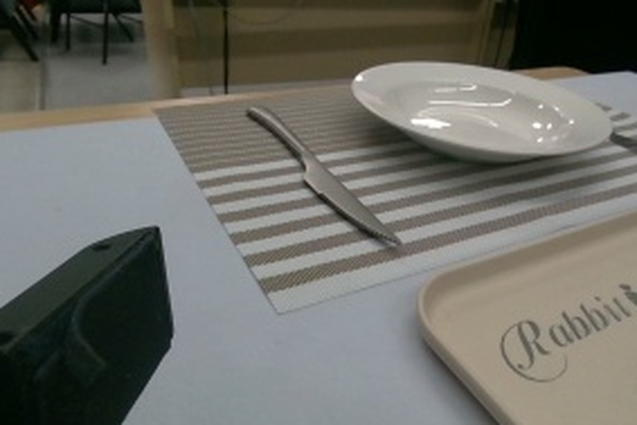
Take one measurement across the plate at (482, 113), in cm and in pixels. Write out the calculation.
Real size ~ 19.7 cm
Edge pixels: (354, 93), (608, 135)
Size in pixels = sqrt((608 - 354)**2 + (135 - 93)**2) = 257 px
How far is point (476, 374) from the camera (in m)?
0.190
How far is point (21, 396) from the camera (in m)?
0.055
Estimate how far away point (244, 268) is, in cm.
25.3
